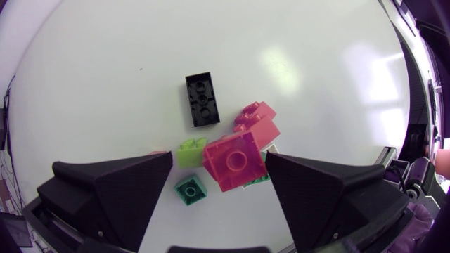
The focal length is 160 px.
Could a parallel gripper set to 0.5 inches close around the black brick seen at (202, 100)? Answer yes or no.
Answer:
no
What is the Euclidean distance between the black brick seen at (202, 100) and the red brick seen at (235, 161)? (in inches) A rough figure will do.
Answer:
4 inches
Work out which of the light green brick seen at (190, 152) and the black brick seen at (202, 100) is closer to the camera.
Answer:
the light green brick
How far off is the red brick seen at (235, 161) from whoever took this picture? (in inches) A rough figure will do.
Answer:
4 inches
